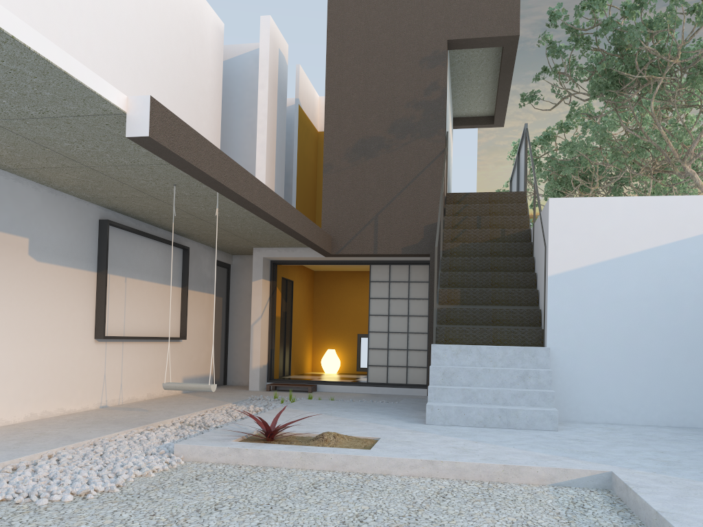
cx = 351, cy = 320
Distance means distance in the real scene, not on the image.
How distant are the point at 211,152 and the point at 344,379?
611 cm

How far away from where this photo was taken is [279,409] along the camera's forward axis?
253 inches

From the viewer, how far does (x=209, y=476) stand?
3.76 meters

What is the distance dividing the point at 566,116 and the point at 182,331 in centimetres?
651

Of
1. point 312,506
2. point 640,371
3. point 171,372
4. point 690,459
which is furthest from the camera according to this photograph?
point 171,372

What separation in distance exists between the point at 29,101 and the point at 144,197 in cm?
246

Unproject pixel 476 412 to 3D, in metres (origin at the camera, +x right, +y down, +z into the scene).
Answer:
(1.13, 0.82, 5.46)

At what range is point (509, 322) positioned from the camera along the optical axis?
658 cm

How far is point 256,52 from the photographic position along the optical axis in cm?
1027

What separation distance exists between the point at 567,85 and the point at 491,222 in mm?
14177

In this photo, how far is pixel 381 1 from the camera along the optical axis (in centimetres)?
873

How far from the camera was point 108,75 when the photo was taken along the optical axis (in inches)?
261

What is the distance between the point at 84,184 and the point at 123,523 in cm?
381

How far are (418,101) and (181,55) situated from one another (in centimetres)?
332

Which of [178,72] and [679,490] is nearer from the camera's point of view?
[679,490]

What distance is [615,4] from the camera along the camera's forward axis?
19.2m

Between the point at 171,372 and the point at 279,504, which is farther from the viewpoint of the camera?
the point at 171,372

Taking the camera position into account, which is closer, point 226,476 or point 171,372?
point 226,476

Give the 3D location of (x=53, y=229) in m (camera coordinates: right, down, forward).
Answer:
(-2.85, -0.87, 5.80)

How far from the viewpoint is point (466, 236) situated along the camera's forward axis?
26.0 feet

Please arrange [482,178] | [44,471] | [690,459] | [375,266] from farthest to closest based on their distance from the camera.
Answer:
[482,178]
[375,266]
[690,459]
[44,471]

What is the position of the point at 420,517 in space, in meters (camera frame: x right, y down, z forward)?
(0.34, 0.98, 3.00)

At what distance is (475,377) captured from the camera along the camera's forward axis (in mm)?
5866
